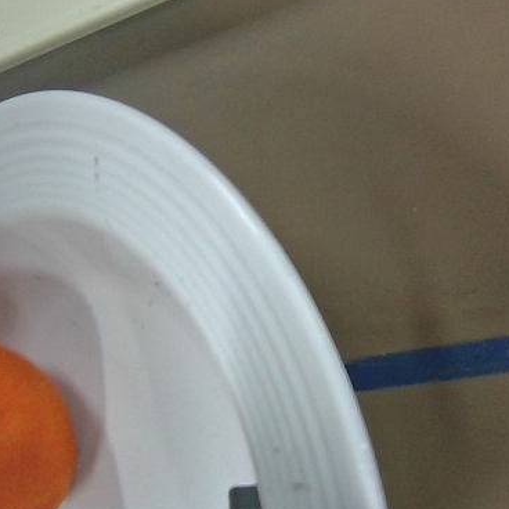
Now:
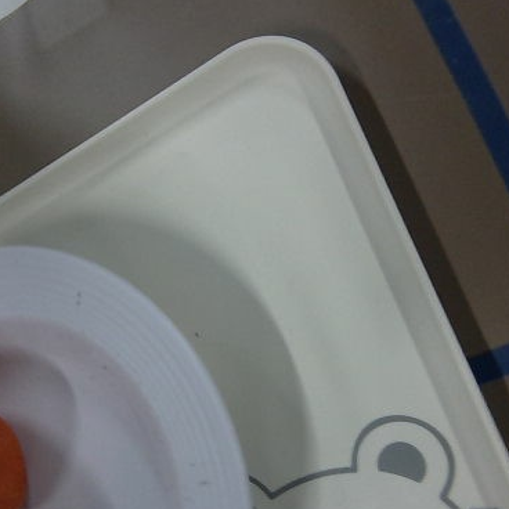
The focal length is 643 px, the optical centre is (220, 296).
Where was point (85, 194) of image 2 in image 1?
out of view
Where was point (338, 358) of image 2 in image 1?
out of view
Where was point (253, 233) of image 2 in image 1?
out of view
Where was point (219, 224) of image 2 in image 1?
out of view
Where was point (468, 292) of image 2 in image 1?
out of view
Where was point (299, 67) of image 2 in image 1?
out of view
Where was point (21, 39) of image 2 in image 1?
out of view
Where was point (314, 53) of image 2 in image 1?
out of view
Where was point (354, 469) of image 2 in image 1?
out of view
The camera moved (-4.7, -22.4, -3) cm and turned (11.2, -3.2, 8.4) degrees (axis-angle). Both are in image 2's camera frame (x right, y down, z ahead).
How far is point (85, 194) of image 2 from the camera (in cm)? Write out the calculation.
Same point in image 1: out of view, so can't triangulate
Depth ≈ 29.4 cm
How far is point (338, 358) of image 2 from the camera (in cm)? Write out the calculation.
Same point in image 1: out of view, so can't triangulate
Depth ≈ 24.3 cm
